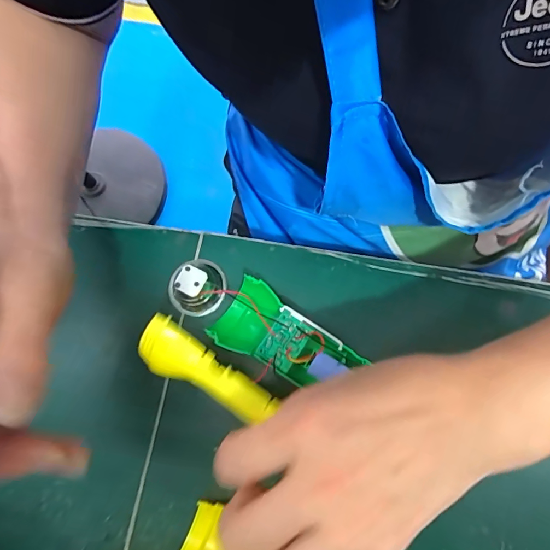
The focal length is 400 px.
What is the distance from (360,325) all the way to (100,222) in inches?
8.68

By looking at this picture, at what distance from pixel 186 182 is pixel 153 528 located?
104.2 centimetres

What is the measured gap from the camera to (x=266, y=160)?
377 millimetres

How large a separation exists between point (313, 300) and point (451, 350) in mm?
108

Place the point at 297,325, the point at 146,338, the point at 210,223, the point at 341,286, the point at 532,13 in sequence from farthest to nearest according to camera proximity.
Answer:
the point at 210,223 > the point at 341,286 > the point at 297,325 > the point at 146,338 > the point at 532,13

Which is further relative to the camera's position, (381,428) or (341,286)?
(341,286)

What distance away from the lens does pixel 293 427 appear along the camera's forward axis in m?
0.165

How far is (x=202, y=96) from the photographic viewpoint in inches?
47.56

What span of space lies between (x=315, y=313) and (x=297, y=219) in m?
0.115

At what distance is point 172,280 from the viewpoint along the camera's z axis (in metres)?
0.319

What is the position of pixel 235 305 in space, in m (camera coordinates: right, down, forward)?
(-0.028, 0.023, 0.302)

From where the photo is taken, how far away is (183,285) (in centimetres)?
29.2

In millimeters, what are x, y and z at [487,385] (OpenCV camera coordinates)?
(92, 48, 160)

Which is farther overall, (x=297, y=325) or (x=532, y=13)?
(x=297, y=325)

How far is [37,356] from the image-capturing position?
18.0 centimetres

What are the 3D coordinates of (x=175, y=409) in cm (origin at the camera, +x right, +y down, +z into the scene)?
(-7.2, 9.9, 29.4)

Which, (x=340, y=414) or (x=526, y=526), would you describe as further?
(x=526, y=526)

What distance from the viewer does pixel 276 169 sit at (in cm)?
37.3

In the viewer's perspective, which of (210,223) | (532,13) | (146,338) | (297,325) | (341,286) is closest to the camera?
(532,13)

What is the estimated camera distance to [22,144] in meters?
0.263

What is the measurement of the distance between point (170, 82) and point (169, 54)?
71 millimetres

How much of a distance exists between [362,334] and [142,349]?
0.149 metres

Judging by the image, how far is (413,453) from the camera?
15.8 cm
